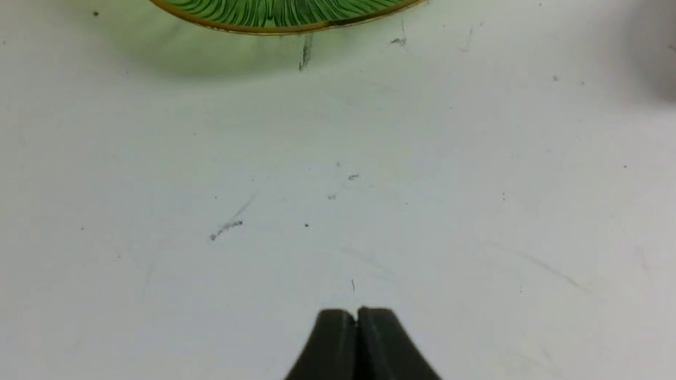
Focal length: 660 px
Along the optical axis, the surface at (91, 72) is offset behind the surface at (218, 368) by 1.9 inches.
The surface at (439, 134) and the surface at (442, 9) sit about 2.5 inches from each other.
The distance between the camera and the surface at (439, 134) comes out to 12.1 inches.
